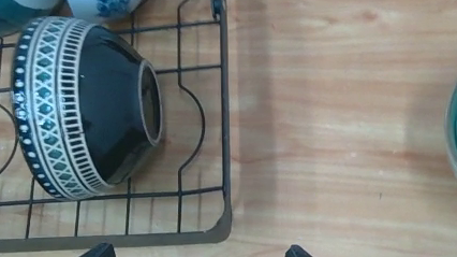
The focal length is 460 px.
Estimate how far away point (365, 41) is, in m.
0.347
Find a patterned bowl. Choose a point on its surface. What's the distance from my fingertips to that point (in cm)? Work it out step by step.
Where the fingertips would meet: pixel (198, 255), depth ≈ 14.9 cm
Patterned bowl: pixel (86, 94), depth ≈ 24.3 cm
Ahead = object depth - fingertip depth = 24.3 - 14.9 = 9.4 cm
Right of the fingertips ≈ -6.3 cm
Down from the fingertips ≈ -7.2 cm
Straight-line distance = sqrt(ahead^2 + right^2 + down^2) = sqrt(9.4^2 + (-6.3)^2 + (-7.2)^2) = 13.4 cm
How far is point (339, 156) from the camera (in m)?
0.328
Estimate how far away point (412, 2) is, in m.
0.350
